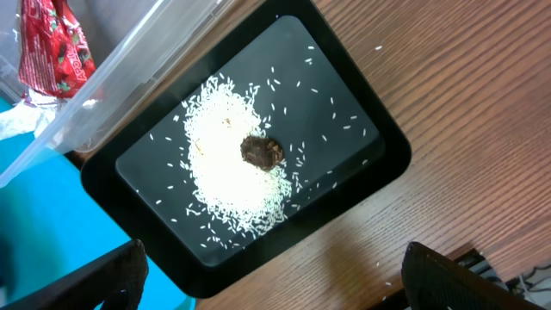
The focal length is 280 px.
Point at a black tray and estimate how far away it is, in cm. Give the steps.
Pixel: (366, 158)
Opposite edges: (184, 75), (299, 240)
Size in pixels = √((299 − 184)² + (240 − 75)²) = 201 px
True size ≈ 19.4 cm
Distance from the camera = focal length × true size ÷ size in pixels = 280 × 19.4 ÷ 201 = 27.0 cm
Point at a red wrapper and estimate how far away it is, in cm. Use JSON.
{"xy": [56, 65], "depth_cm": 22.8}
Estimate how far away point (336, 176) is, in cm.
29.1
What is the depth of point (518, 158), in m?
0.28
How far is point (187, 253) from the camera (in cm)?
32.2
